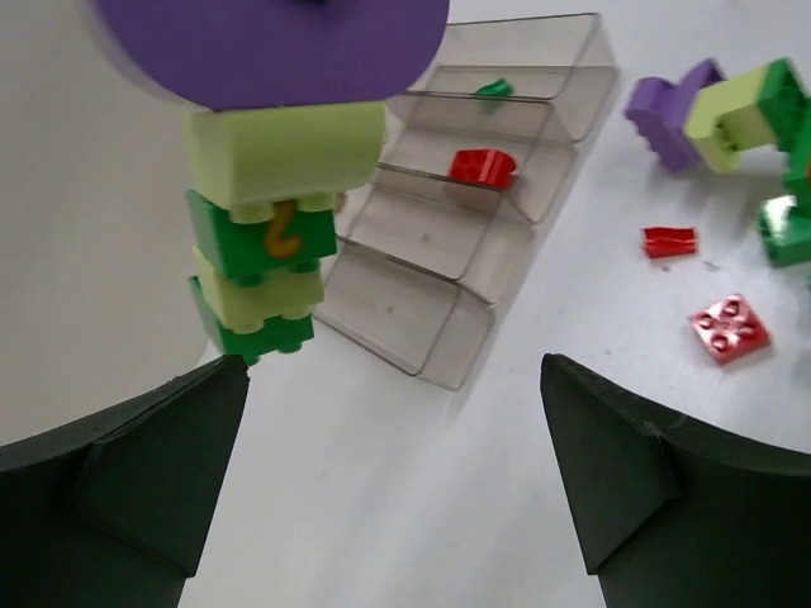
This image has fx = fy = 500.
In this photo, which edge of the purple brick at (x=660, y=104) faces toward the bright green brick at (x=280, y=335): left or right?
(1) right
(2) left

(2) left

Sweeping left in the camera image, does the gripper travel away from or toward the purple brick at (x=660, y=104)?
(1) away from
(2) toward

(1) away from

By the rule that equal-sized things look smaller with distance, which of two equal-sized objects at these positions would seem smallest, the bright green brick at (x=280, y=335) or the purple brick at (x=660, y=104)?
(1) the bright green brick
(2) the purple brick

(2) the purple brick

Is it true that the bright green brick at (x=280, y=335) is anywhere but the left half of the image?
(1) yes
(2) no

(2) no

